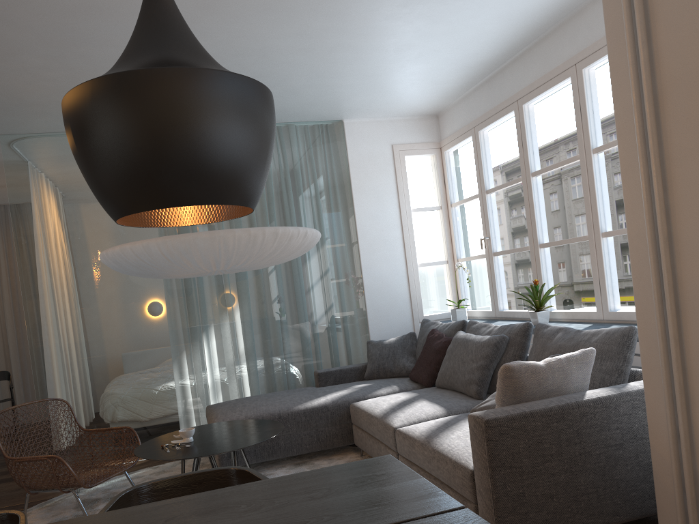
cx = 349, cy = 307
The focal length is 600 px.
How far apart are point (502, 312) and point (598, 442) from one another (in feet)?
8.71

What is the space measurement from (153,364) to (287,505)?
384 centimetres

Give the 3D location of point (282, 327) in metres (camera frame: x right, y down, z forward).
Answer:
(-0.60, 0.18, 5.43)

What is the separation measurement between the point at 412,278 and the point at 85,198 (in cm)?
295

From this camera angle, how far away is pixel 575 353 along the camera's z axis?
8.74 ft

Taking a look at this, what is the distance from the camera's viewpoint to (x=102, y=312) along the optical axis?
502 cm

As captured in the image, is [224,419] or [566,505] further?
[224,419]

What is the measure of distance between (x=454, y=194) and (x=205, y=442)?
123 ft

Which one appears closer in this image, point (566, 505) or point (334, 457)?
point (566, 505)

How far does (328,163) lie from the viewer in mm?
5548

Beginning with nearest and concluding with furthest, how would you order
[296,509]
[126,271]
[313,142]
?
[296,509] < [126,271] < [313,142]

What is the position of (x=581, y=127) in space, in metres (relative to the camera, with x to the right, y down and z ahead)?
(1.49, -1.15, 3.88)

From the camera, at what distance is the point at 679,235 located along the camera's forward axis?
6.75 feet

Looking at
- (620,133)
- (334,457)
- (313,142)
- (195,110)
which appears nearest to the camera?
(195,110)

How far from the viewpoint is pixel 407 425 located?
3.50 metres

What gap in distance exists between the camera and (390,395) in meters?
4.34

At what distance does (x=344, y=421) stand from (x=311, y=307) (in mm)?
1422

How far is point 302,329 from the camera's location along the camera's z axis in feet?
18.0

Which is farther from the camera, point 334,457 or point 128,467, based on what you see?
point 334,457

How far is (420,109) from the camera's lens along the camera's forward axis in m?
5.56

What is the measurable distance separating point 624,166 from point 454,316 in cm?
325

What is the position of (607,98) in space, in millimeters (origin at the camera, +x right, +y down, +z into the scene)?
(10774, -8711, 25173)

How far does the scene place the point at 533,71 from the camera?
430cm
